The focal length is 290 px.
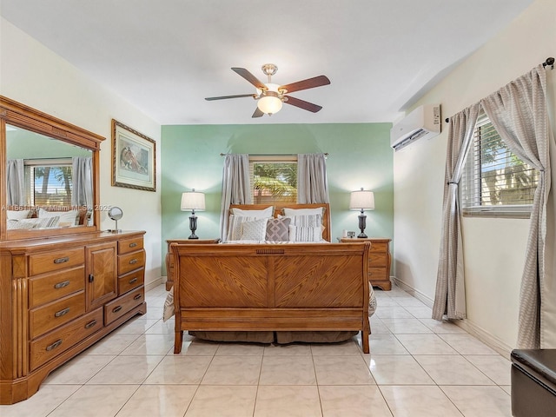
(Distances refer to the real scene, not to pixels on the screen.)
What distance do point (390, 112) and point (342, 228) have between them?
1925 millimetres

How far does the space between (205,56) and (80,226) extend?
208cm

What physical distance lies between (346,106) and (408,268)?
250cm

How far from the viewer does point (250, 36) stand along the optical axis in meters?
2.43

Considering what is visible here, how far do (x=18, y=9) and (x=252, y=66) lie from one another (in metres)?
1.81

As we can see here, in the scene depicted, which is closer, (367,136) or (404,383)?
(404,383)

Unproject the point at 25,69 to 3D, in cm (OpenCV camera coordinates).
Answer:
(-208, -115, 241)

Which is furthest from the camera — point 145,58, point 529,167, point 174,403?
point 145,58

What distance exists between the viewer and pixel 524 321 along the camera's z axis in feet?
6.48

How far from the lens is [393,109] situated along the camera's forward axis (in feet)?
13.8

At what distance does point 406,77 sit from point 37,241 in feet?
12.4

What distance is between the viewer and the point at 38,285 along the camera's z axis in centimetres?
195

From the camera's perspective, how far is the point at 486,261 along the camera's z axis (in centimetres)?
260

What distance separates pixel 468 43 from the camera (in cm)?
257

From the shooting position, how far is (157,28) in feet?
7.64

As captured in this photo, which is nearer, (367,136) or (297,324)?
(297,324)

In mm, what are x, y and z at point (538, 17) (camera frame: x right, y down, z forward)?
(1828, -1340, 2055)

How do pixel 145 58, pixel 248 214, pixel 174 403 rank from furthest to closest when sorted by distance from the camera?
1. pixel 248 214
2. pixel 145 58
3. pixel 174 403

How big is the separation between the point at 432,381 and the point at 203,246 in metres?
1.94

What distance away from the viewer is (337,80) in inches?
128

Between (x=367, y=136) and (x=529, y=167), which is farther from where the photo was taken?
(x=367, y=136)

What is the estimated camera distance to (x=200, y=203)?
4.59 m

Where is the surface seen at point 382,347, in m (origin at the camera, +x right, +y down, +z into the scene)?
(0.91, 1.20, 2.54)
